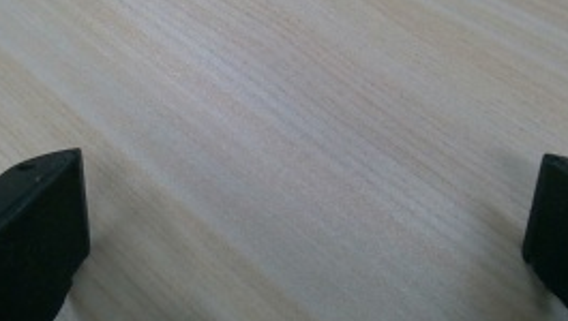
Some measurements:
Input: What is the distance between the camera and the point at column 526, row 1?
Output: around 13.2 cm
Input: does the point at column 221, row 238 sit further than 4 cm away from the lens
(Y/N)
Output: Y
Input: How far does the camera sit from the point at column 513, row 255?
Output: around 10.2 cm
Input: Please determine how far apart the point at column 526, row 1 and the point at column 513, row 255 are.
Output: around 7.4 cm
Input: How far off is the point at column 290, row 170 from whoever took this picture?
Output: around 10.7 cm
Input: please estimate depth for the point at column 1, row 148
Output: around 10.6 cm
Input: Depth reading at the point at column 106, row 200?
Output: around 10.2 cm
